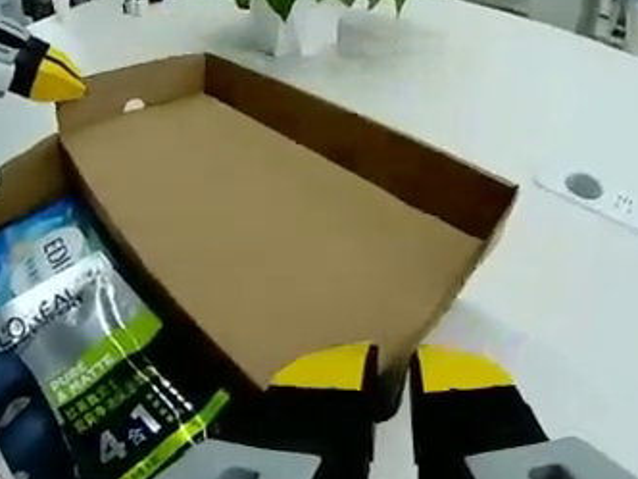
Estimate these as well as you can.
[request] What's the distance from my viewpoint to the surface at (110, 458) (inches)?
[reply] ~5.4 in.
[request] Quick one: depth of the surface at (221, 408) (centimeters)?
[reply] ~15.8 cm.
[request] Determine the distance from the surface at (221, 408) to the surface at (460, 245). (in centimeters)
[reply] ~14.0 cm.
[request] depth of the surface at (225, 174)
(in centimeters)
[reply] ~24.3 cm.
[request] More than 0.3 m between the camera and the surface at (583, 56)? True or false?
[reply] True.
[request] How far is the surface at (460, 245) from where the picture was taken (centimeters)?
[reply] ~20.1 cm.
